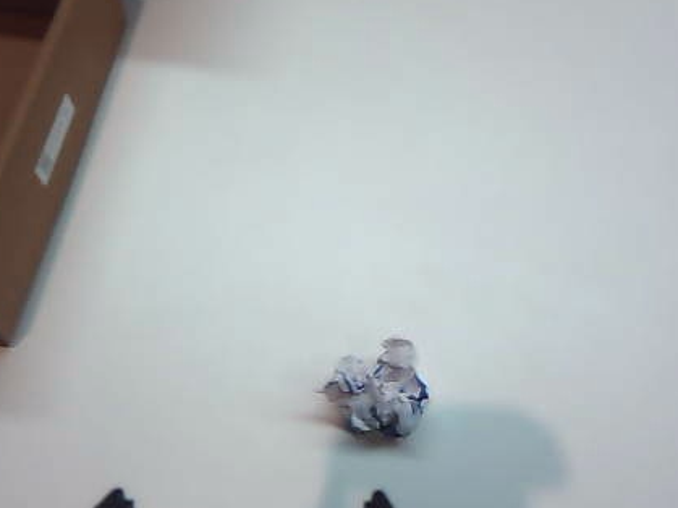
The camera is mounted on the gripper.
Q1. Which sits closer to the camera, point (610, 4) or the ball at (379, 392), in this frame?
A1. Pretty sure it's the ball at (379, 392).

